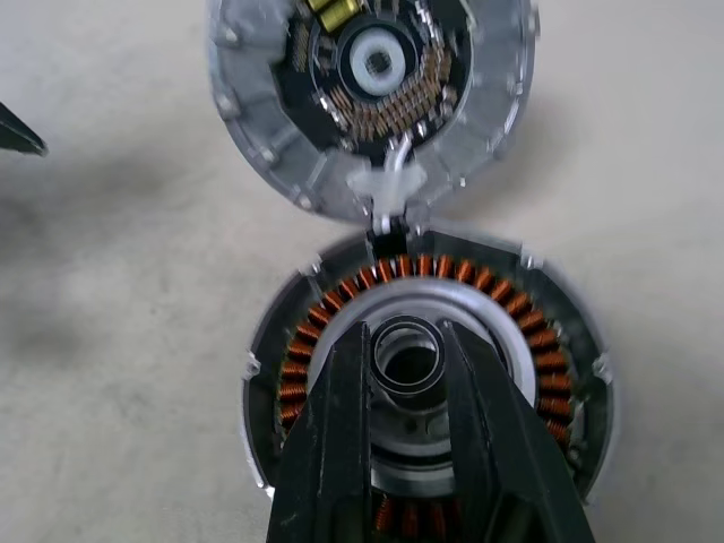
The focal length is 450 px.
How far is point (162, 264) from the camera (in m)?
0.156
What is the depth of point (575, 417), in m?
0.095
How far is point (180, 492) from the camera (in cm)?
12.0
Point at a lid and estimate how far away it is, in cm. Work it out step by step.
Position in the image: (368, 108)
Edge pixels: (220, 111), (522, 111)
Apparent size = 522 - 220 = 302 px
Actual size ≈ 7.9 cm
Distance from the camera = focal length · actual size / apparent size = 450 · 7.9 / 302 = 11.8 cm
